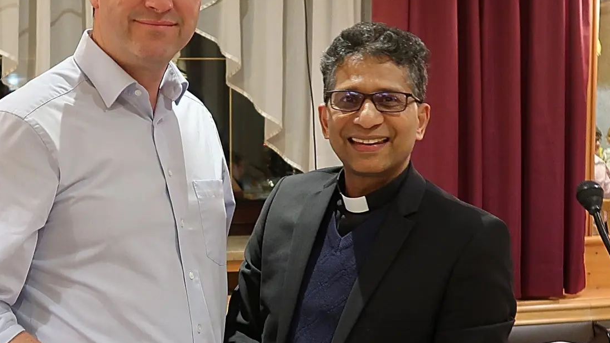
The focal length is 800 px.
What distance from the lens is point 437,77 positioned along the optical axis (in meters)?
3.01

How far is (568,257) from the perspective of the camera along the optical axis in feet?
10.4

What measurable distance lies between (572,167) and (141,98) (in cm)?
224

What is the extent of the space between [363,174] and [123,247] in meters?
0.57

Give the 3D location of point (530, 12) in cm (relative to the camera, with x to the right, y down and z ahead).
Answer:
(85, -60, 308)

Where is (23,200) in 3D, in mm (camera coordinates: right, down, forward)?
(-411, 42, 1156)

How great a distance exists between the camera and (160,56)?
1.30m

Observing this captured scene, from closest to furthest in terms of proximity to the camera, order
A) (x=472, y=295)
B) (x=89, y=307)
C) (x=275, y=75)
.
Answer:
(x=89, y=307), (x=472, y=295), (x=275, y=75)

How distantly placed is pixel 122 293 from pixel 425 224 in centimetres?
64

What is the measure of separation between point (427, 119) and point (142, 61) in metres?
0.67

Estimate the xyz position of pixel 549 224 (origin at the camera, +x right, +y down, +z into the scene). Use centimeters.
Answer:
(94, 20, 312)

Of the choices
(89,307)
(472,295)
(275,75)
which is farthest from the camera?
(275,75)

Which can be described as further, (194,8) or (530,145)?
(530,145)

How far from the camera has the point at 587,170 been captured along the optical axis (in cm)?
334

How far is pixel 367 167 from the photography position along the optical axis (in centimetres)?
162

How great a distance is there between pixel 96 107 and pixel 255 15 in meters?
1.79

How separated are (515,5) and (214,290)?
2.04 m

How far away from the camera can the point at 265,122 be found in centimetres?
313

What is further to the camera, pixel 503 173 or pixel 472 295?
pixel 503 173

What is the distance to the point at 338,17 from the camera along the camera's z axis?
10.0 feet

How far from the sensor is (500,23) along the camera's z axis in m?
3.08

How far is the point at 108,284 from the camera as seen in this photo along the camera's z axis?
4.09 feet

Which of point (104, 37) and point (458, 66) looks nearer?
point (104, 37)
